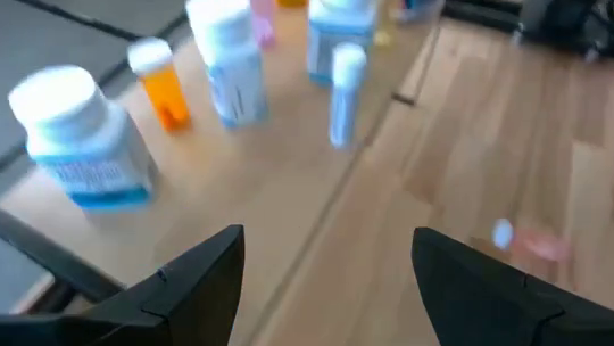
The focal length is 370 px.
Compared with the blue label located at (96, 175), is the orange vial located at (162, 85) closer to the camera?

nope

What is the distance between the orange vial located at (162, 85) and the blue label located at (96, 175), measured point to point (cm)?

7.7

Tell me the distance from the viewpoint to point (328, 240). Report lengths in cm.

38.5

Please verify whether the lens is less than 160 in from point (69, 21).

yep

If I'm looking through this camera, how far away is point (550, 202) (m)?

0.412

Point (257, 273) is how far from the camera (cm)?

21.0

